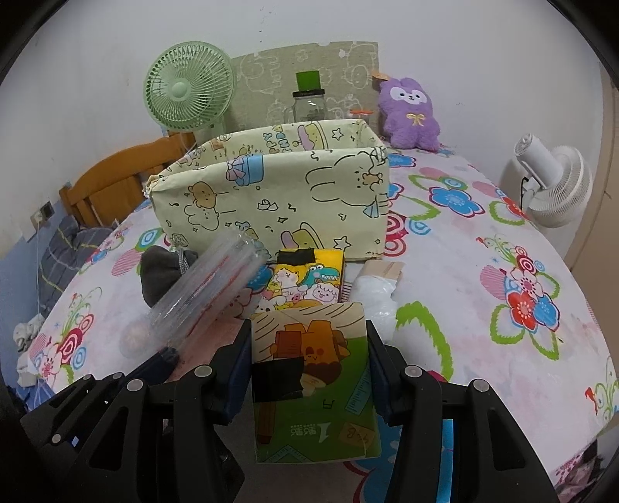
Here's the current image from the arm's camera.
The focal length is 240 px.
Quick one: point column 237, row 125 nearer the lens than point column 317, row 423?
nope
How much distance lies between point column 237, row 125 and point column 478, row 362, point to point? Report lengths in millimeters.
728 millimeters
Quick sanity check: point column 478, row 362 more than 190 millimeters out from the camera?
nope
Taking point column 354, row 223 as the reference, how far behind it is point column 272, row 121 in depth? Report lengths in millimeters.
401 millimeters
